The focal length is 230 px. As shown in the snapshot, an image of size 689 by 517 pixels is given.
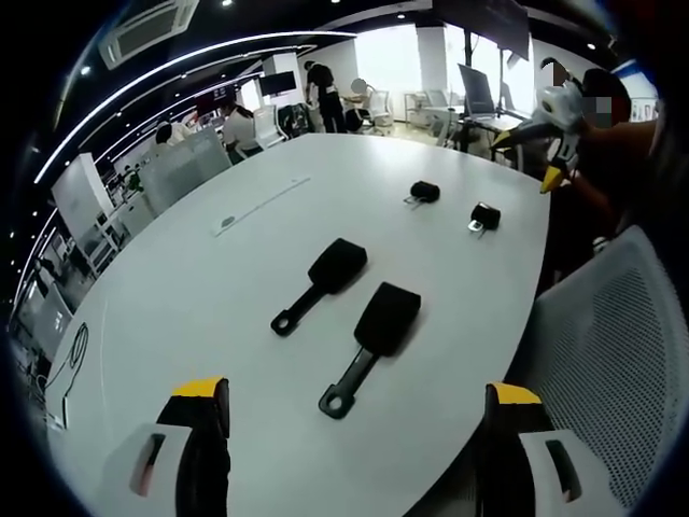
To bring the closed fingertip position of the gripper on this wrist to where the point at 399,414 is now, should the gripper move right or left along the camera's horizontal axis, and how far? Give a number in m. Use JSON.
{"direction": "right", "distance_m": 0.040}

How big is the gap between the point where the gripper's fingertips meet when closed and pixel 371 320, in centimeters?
12.0

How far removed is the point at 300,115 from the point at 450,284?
3175mm

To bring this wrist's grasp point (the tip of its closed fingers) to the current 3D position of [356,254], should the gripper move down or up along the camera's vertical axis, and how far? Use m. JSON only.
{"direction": "up", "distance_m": 0.083}

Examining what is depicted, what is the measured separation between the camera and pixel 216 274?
360mm

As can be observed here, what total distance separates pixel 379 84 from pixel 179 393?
483.4 centimetres

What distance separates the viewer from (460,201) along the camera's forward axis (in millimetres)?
410

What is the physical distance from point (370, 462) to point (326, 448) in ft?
0.15

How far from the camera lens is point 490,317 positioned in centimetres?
23.9

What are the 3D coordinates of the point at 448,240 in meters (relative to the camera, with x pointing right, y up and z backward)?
(0.148, 0.052, -0.337)

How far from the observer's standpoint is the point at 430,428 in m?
0.17

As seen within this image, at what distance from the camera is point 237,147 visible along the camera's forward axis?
6.510 ft

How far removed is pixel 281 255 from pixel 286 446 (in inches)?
11.18

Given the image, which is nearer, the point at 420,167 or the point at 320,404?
the point at 320,404

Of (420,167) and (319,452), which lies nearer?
(319,452)

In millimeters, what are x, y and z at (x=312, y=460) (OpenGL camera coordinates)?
(-40, -180, -163)

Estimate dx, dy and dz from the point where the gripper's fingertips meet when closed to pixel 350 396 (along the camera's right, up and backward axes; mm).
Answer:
(-8, -64, -89)

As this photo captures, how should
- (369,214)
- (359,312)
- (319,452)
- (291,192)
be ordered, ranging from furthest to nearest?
1. (291,192)
2. (369,214)
3. (359,312)
4. (319,452)

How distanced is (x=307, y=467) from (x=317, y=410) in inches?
2.54

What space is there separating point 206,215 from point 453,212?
0.64 metres

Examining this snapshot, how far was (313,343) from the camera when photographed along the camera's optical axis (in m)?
0.25

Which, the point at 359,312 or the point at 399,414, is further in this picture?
the point at 359,312

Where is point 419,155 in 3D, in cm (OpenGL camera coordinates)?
(19.5, 35.6, -60.3)

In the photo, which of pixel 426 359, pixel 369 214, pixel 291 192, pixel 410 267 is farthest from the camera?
pixel 291 192

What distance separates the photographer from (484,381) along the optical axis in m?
0.19

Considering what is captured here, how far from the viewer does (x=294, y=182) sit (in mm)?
566

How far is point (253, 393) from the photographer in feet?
0.71
